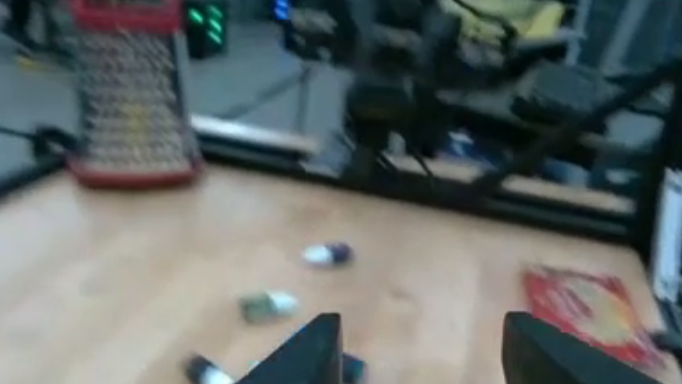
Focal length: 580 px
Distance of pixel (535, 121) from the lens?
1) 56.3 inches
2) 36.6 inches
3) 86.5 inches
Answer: 2
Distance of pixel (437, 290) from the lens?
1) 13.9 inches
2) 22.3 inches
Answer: 2
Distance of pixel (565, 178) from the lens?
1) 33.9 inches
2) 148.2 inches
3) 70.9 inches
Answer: 1
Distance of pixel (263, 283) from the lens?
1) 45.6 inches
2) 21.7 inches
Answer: 2
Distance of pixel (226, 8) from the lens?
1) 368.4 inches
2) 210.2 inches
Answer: 2
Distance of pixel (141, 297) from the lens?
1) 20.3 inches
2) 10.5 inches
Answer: 1
